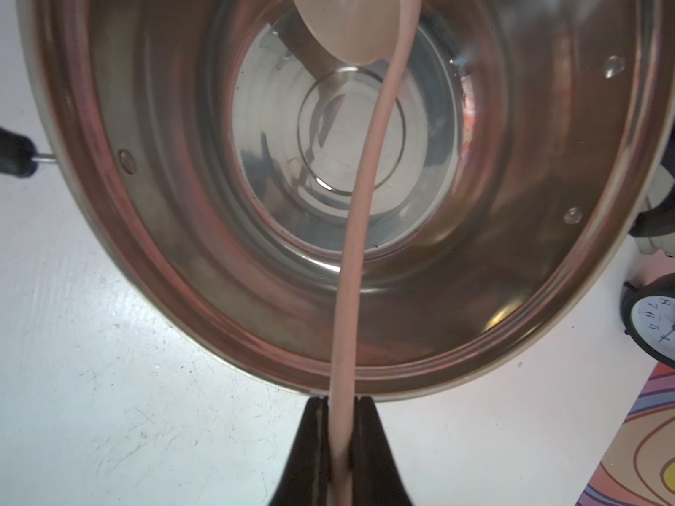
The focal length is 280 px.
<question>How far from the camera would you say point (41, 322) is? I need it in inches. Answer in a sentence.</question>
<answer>From where the picture was taken, point (41, 322) is about 8.5 inches away.</answer>
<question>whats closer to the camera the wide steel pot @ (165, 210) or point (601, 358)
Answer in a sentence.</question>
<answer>Of the wide steel pot @ (165, 210) and point (601, 358), nearest the camera position is the wide steel pot @ (165, 210).</answer>
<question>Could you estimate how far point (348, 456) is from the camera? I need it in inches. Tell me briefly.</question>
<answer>The distance between the lens and point (348, 456) is 2.9 inches.</answer>
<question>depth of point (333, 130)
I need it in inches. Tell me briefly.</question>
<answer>The photo places point (333, 130) at a depth of 8.6 inches.</answer>
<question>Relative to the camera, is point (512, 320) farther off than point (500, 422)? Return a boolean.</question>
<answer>false</answer>
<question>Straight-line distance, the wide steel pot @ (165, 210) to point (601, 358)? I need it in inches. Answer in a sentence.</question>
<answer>As the crow flies, the wide steel pot @ (165, 210) to point (601, 358) is 18.4 inches.</answer>
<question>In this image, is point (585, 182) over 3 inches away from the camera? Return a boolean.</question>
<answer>true</answer>
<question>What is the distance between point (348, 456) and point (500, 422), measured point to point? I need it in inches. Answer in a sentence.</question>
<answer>Measured point to point, point (348, 456) and point (500, 422) are 13.5 inches apart.</answer>
